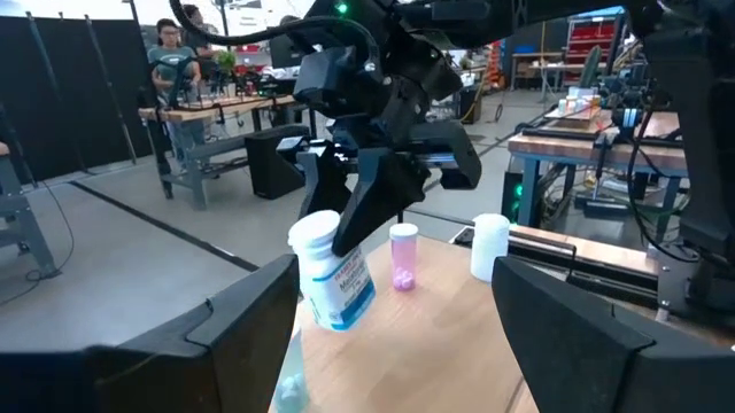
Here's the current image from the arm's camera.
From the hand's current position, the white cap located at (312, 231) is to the left.
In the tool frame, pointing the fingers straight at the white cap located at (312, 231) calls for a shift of 2.0 in to the left and 2.0 in down.
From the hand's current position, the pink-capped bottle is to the right.
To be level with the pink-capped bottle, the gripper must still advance 8.8 in.
